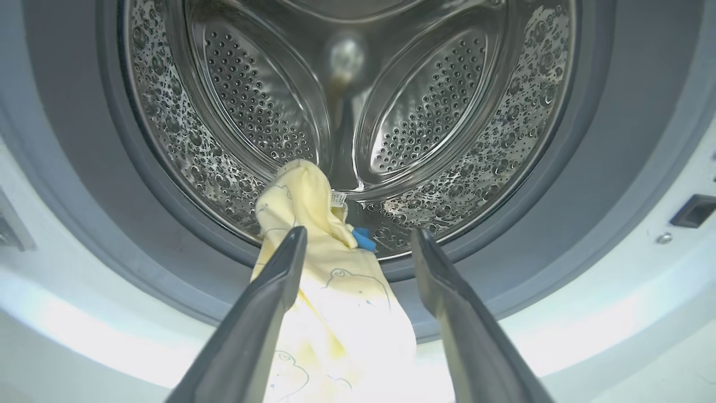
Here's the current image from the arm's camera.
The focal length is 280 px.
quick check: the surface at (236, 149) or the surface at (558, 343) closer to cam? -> the surface at (558, 343)
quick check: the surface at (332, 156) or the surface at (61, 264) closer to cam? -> the surface at (61, 264)
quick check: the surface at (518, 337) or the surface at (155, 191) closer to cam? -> the surface at (155, 191)
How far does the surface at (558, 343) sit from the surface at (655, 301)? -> 7.3 cm
